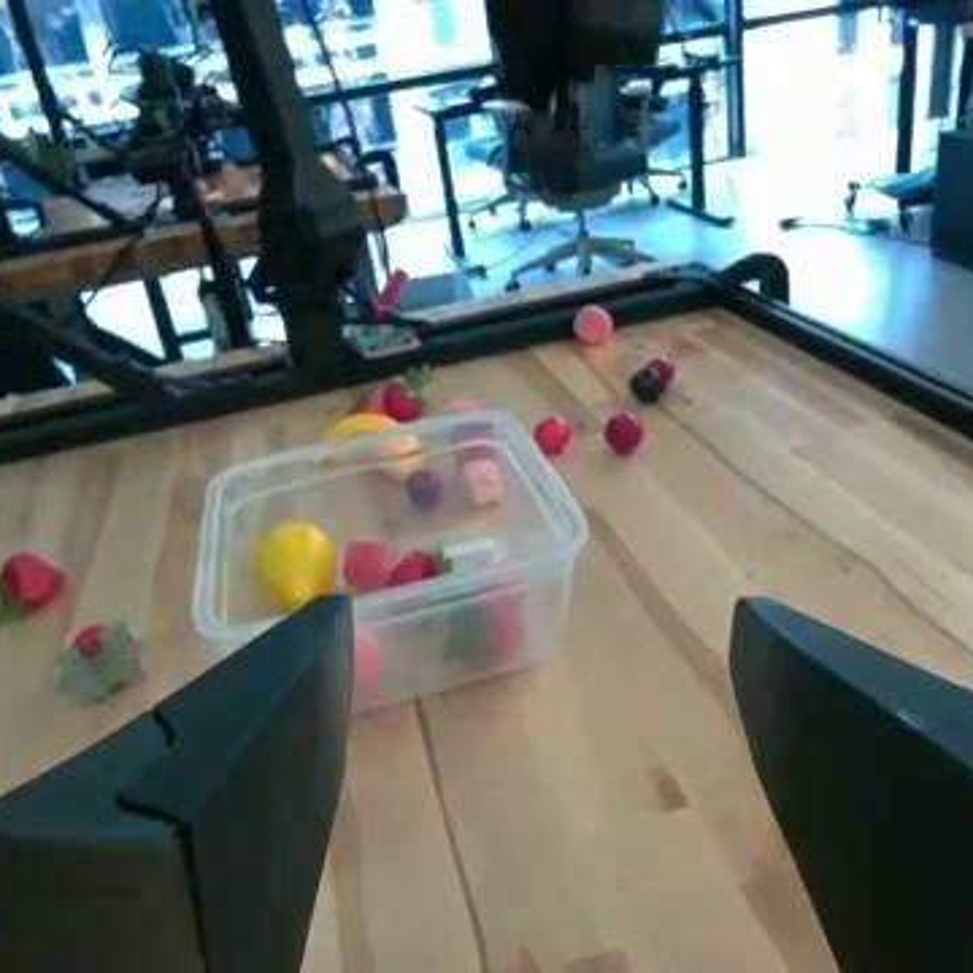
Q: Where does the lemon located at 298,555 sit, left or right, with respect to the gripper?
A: Left.
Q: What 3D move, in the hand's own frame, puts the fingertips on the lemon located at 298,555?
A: 0.106 m left; 0.136 m down; 0.315 m forward.
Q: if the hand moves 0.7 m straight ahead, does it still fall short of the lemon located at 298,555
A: No.
